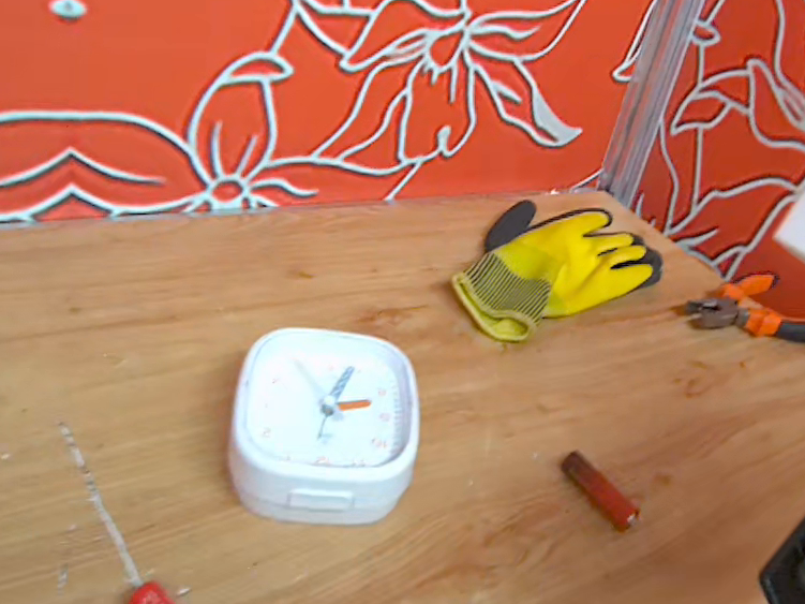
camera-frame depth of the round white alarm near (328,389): 379 millimetres
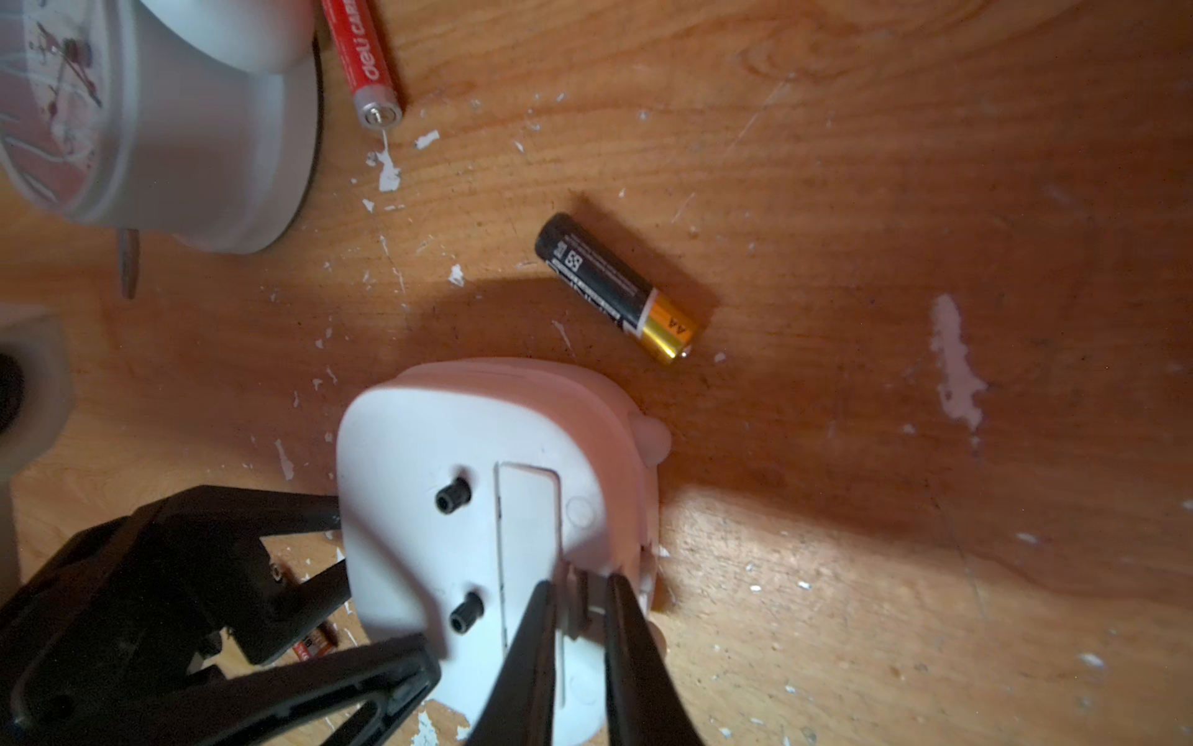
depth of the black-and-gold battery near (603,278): 108 millimetres
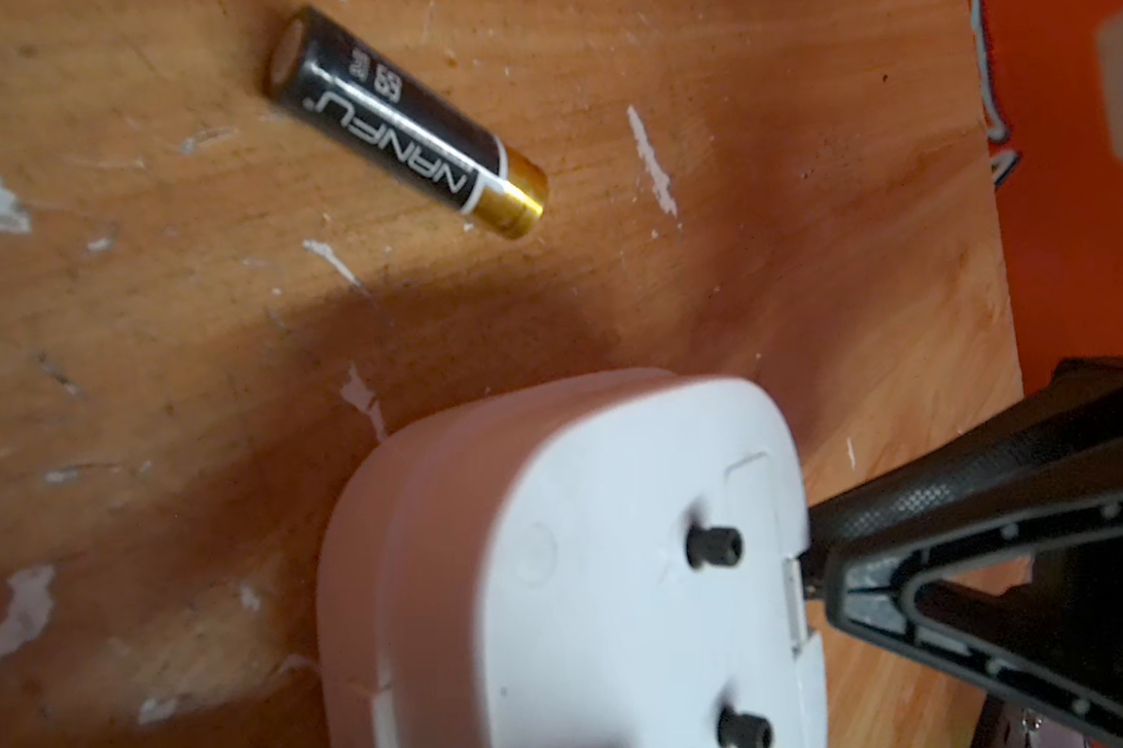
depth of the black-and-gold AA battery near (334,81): 98 millimetres
